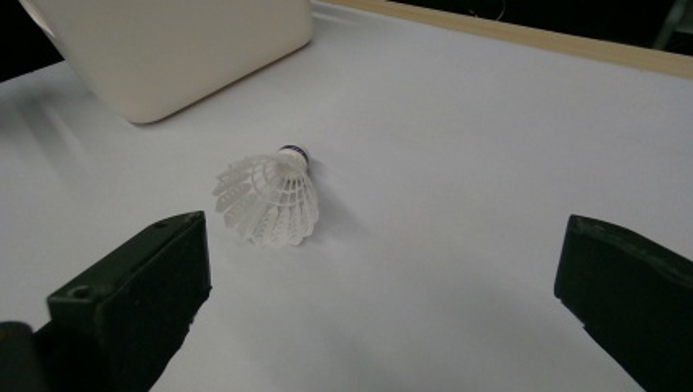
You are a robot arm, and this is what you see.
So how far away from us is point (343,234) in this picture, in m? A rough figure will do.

0.22 m.

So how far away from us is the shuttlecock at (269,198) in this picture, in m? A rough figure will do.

0.24 m.

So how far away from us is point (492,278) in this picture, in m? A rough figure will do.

0.19 m.

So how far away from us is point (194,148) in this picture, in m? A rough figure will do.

0.31 m.

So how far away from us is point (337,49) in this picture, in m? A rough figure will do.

0.42 m.

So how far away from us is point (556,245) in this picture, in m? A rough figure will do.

0.20 m.

